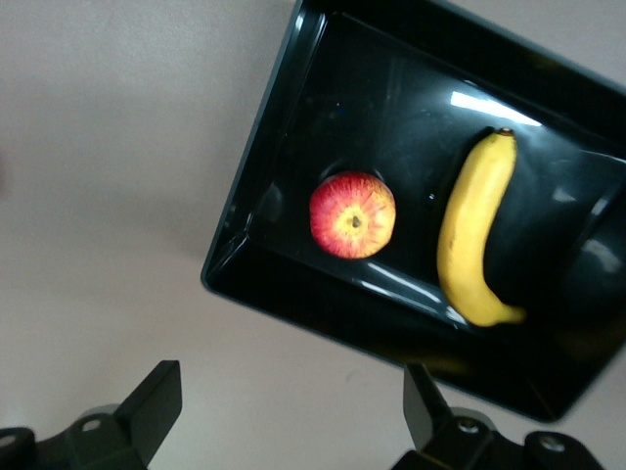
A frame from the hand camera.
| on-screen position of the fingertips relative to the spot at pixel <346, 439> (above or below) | Above |
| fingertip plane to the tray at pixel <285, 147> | 0.20 m |
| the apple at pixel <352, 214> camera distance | 0.30 m |
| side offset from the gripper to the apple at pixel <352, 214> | 0.04 m to the right |
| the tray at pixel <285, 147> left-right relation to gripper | Left |
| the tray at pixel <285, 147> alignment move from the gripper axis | 0.02 m to the left, then 0.13 m up |
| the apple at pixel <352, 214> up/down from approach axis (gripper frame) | 0.07 m up |
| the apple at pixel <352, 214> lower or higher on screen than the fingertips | Higher |
